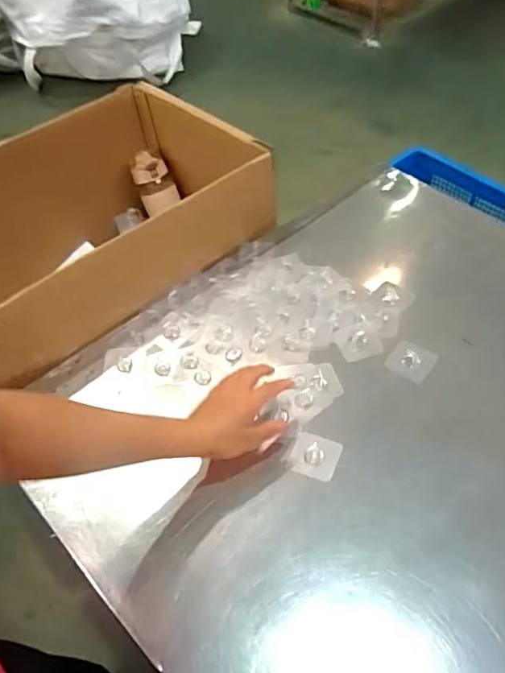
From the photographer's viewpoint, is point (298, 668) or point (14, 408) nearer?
point (14, 408)

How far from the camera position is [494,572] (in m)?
0.505

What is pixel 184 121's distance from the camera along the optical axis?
3.417ft

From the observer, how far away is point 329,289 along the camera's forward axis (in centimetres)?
79.5

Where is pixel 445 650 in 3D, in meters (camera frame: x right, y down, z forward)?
(0.189, 0.305, 0.468)

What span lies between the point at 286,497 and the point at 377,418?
0.158m

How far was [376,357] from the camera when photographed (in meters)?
0.709

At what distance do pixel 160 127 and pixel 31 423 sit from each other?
2.607ft

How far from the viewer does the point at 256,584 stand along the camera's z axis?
1.706 feet

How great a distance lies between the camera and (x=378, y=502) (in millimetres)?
569

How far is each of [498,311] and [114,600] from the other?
0.710 meters

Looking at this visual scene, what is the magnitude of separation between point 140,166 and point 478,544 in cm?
89.9

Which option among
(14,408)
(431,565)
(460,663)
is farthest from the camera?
(431,565)

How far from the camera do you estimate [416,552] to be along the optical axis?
530 millimetres

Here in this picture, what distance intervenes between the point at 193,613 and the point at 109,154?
90.4 cm

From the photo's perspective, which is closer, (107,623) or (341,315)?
(341,315)

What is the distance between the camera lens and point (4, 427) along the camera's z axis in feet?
1.300

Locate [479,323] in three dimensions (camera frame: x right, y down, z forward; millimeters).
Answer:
(373, -19, 863)

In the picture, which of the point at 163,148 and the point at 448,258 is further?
the point at 163,148

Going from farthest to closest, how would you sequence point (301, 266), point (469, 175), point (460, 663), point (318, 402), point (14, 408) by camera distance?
point (469, 175) → point (301, 266) → point (318, 402) → point (460, 663) → point (14, 408)

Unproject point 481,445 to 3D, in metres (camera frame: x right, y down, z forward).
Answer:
(0.273, 0.131, 0.608)

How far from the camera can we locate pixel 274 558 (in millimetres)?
538

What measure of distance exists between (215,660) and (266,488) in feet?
0.625
